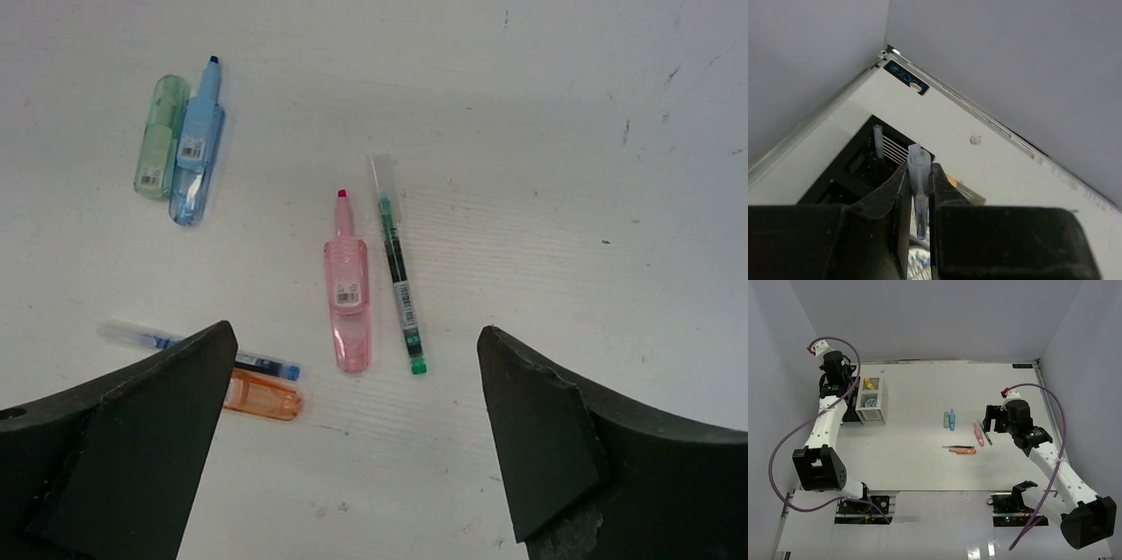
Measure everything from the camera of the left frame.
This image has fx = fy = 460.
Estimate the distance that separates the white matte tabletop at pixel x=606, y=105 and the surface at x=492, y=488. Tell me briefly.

Straight line: 24.8 cm.

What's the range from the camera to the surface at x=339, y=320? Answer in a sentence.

I'd estimate 28.7 cm.

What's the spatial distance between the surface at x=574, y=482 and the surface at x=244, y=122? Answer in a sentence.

My estimate is 30.0 cm.

